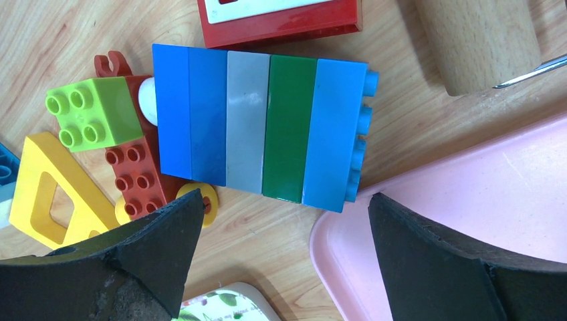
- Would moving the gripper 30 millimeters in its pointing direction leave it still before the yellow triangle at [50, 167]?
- Yes
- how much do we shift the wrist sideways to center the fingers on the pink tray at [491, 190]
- Roughly 96 millimeters right.
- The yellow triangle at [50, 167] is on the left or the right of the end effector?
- Going by the photo, left.
